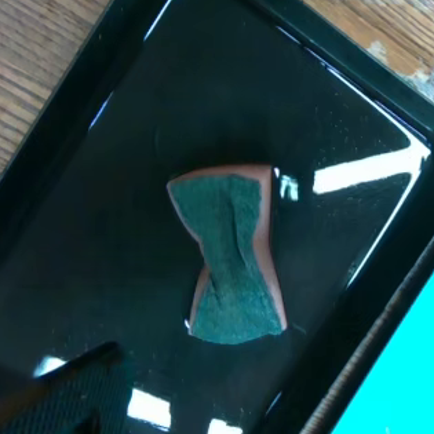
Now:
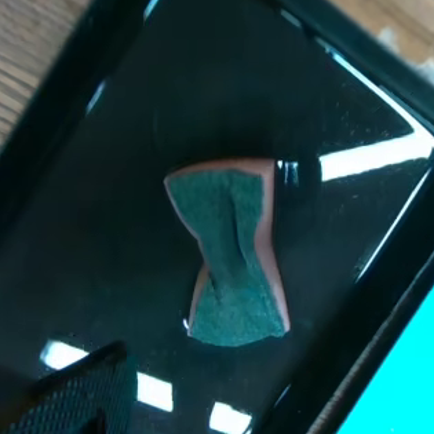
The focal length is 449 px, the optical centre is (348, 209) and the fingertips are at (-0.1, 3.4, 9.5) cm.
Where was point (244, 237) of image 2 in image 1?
[242, 239]
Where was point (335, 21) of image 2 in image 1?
[328, 36]
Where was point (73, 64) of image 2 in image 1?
[81, 77]
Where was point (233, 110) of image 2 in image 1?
[233, 120]
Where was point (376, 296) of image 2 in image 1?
[369, 296]
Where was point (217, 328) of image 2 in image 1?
[216, 327]
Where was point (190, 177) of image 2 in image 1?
[192, 181]
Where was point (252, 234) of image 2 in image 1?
[251, 236]
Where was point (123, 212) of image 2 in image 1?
[127, 217]
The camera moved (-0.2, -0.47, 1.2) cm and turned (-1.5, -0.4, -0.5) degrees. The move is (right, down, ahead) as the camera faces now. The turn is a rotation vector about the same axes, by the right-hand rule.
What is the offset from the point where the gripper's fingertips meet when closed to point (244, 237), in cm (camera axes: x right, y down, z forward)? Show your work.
Same point in image 1: (242, 239)
Lens distortion: small
Corrected for the turn = (242, 239) rotated by (1.5, 0.4, 0.5) degrees = (245, 226)
Parallax in y = 226 − 237 = -11 px
Pixels from centre = 226 − 209 = 17 px
Depth = (focal length × move down − pixels from centre × move ahead) / parallax = (449 × (-0.47) − 17 × 1.2) / (-11) = (-211.03 − 20.4) / (-11) = -231.43 / (-11) = 21.0 cm
Right of the camera = (x − centre x) × depth / focal length = (244 − 348) × 21.0 / 449 = -4.9 cm
Down from the camera = (y − centre y) × depth / focal length = (237 − 209) × 21.0 / 449 = 1.3 cm
Offset = (right, down, depth) − fingertips = (-4.9, 1.3, 21.0) − (-0.1, 3.4, 9.5) = (-4.8, -2.1, 11.5) cm
Between the fingers? no
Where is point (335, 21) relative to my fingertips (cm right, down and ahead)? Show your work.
Same point in image 1: (328, 36)
Lens distortion: small
Corrected for the turn = (328, 36) rotated by (1.5, 0.4, 0.5) degrees = (333, 22)
Parallax in x = 333 − 335 = -2 px, too small to triangulate
Depth by eye ≈ 20.8 cm
Right of the camera = (x − centre x) × depth / focal length = (335 − 348) × 20.8 / 449 = -0.6 cm
Down from the camera = (y − centre y) × depth / focal length = (21 − 209) × 20.8 / 449 = -8.7 cm
Offset = (right, down, depth) − fingertips = (-0.6, -8.7, 20.8) − (-0.1, 3.4, 9.5) = (-0.5, -12.1, 11.3) cm
Between the fingers? no
